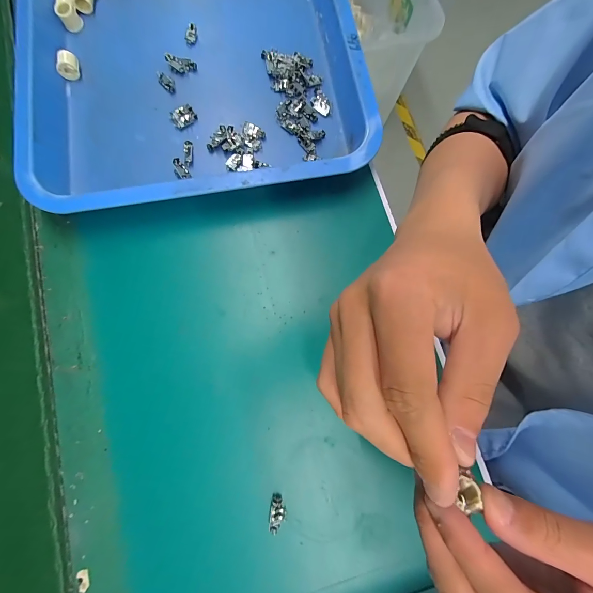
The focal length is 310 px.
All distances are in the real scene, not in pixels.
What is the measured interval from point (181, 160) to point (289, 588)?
0.398 metres

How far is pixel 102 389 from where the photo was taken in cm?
27.6

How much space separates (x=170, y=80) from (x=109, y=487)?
40.0 cm

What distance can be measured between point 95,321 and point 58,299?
4.1 centimetres

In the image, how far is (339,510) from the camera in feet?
0.843

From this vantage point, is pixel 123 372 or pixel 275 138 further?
pixel 275 138

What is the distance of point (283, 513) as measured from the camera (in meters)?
0.255

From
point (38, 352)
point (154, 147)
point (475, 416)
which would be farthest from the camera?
point (154, 147)

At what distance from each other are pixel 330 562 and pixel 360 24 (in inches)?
57.16

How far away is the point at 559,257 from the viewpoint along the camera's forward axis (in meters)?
0.201

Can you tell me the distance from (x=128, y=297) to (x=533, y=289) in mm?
348

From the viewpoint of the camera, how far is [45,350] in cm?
28.2

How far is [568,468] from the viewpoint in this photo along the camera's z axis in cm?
25.0

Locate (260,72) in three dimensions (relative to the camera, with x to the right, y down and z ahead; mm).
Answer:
(-41, -255, 350)

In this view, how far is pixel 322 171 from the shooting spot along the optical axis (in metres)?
0.285

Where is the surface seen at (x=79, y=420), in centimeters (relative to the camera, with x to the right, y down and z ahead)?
(-18.9, 10.8, 26.7)

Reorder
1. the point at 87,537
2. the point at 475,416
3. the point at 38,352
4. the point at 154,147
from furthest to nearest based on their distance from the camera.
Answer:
the point at 154,147 → the point at 38,352 → the point at 87,537 → the point at 475,416

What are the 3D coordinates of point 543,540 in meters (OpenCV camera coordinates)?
(0.104, 0.103, 0.130)

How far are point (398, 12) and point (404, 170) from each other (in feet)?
1.976

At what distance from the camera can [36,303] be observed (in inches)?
11.52

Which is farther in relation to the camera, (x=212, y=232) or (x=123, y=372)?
(x=212, y=232)

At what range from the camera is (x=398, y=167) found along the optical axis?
1.454 meters
